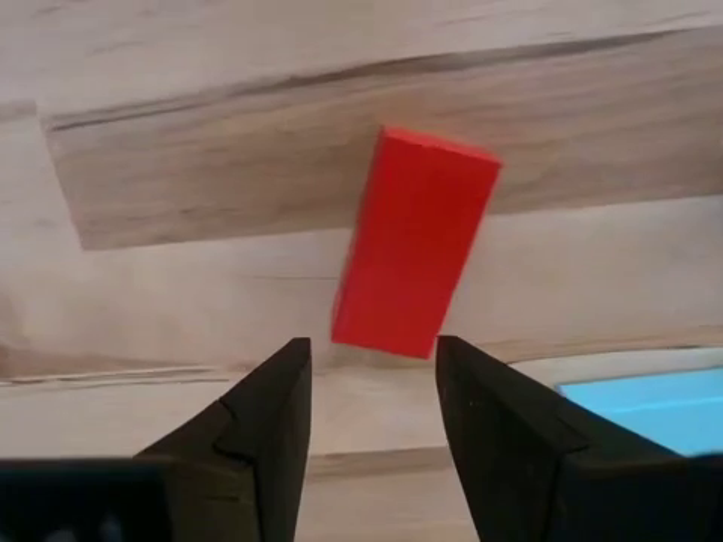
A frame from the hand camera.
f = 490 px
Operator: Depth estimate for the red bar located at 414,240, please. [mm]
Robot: 134 millimetres or so.
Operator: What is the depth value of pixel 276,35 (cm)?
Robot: Around 12.3 centimetres.
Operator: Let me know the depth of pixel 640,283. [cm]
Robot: 16.0 centimetres, roughly.
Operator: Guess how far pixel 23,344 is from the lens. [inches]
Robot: 6.3 inches or so.
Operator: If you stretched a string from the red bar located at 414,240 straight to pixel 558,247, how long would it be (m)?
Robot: Approximately 0.049 metres.
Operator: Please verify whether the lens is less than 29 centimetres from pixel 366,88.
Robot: Yes.
